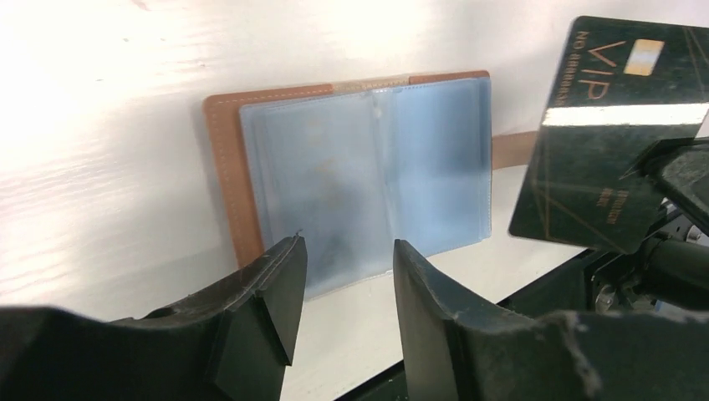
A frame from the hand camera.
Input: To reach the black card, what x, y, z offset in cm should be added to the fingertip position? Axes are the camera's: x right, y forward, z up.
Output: [9.4, -1.7, 4.6]
